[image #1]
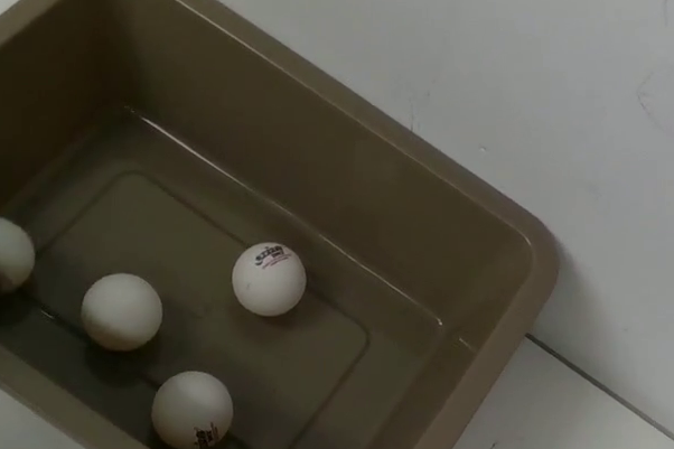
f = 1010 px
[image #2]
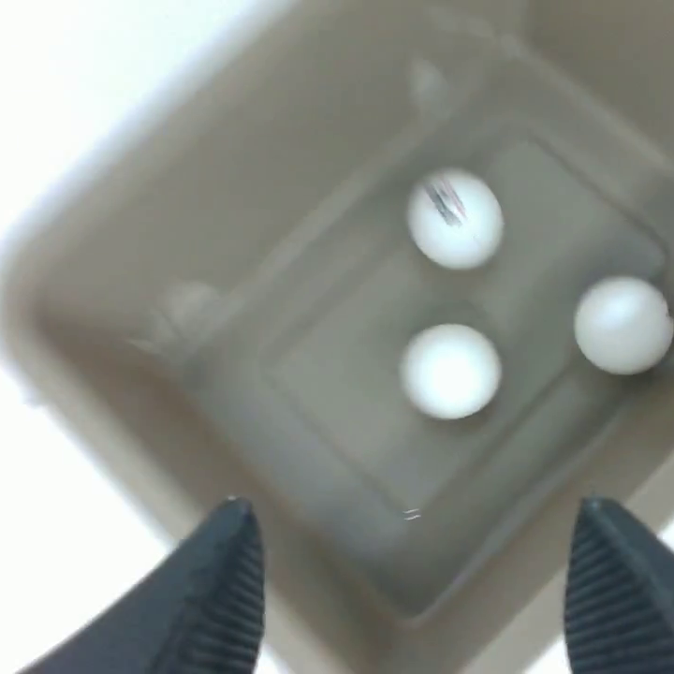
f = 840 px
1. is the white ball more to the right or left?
Right
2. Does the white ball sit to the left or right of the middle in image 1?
Left
